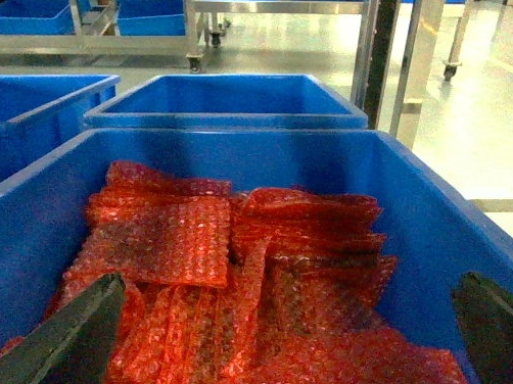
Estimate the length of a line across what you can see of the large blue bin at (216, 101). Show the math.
True size ≈ 35.0 cm
Edges: (109, 101), (347, 101)
Size in the image = 347 − 109 = 238 px
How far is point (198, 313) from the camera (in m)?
0.301
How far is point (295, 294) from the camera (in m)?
0.351
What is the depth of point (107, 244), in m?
0.375
